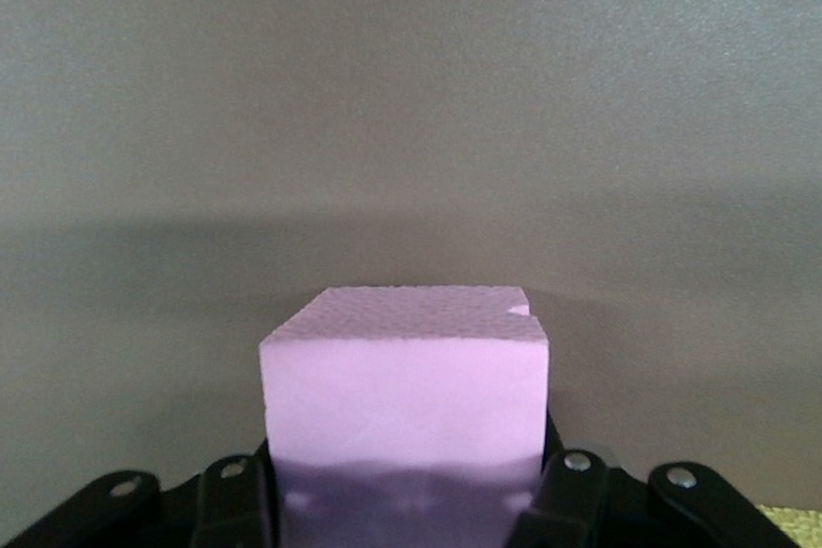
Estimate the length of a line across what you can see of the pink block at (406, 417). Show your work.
True size: about 5.6 cm
Edges: (266, 417), (544, 417)
Size in the image = 544 - 266 = 278 px
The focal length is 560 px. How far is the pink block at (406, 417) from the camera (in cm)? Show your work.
Distance from the camera = focal length * true size / size in the image = 560 * 5.6 / 278 = 11.3 cm
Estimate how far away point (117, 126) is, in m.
0.17
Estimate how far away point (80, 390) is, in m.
0.19
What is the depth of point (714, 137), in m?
0.16
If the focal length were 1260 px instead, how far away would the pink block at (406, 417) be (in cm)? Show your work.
Distance from the camera = focal length * true size / size in the image = 1260 * 5.6 / 278 = 25.4 cm
